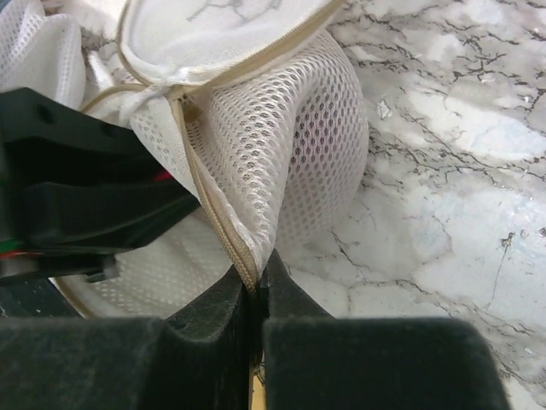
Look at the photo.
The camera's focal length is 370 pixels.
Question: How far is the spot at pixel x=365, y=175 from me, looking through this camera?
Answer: around 22.4cm

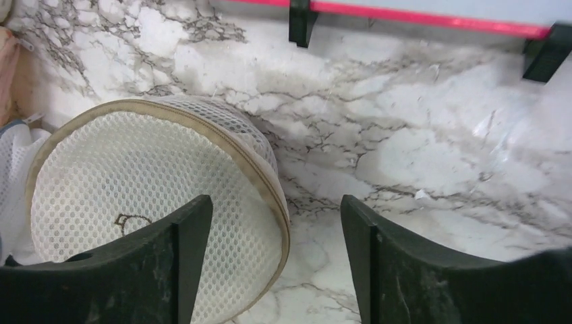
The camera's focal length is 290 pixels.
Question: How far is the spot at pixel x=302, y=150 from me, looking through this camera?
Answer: around 24.4cm

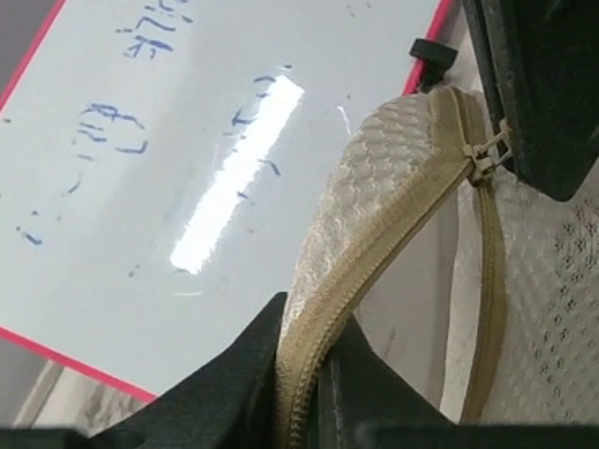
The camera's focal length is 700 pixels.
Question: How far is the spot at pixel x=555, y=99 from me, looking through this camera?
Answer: around 13.8cm

